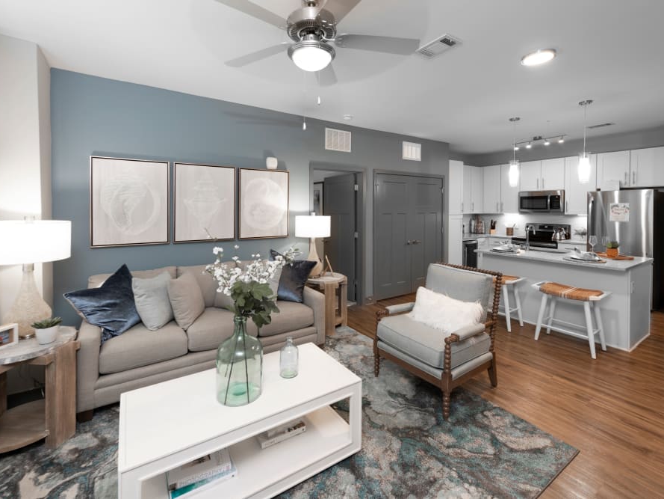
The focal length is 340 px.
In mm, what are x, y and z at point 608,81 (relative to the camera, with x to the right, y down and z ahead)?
(2562, -1559, 3146)

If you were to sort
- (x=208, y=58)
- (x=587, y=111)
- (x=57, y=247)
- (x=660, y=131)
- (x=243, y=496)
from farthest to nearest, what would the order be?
(x=660, y=131), (x=587, y=111), (x=208, y=58), (x=57, y=247), (x=243, y=496)

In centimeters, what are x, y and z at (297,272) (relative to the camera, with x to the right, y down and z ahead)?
(-36, 24, 346)

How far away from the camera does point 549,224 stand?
6255 mm

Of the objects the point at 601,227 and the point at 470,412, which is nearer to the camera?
the point at 470,412

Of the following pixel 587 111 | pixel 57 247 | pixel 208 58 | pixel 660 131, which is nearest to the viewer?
pixel 57 247

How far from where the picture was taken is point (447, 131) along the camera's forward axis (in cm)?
509

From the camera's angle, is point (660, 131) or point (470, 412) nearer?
point (470, 412)

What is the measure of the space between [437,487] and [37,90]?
372cm

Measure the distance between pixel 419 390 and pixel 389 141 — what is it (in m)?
3.76

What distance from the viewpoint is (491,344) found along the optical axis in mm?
2670

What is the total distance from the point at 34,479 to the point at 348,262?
4055 mm

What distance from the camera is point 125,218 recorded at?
10.5 feet

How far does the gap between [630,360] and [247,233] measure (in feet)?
13.3

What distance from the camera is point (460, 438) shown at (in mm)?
2118

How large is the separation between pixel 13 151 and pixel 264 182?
218cm

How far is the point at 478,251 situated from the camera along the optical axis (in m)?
4.48

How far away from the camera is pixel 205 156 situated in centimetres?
363

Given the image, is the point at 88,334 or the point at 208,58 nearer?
the point at 88,334

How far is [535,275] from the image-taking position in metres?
4.07

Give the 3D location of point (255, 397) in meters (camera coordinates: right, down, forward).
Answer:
(-0.41, 0.78, 1.77)

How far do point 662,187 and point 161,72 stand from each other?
6.56 m

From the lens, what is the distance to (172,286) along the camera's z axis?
2.71 meters
